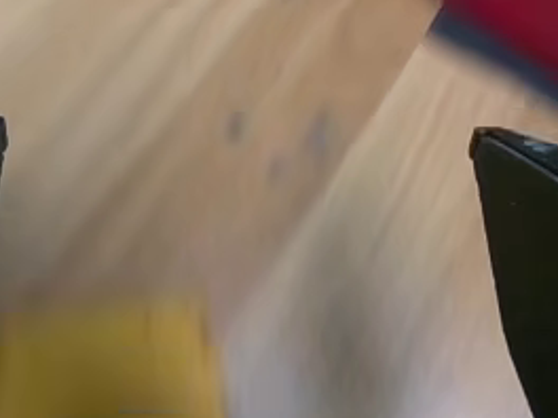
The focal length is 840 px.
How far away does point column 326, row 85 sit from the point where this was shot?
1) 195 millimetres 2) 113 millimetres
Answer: 1) 195 millimetres
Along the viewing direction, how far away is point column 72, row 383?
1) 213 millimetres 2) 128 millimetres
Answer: 2) 128 millimetres
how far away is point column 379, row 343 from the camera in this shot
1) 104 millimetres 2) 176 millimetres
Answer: 2) 176 millimetres
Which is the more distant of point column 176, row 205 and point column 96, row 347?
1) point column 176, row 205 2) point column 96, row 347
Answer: 1) point column 176, row 205
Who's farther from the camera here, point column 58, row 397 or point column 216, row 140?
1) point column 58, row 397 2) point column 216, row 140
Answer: 2) point column 216, row 140
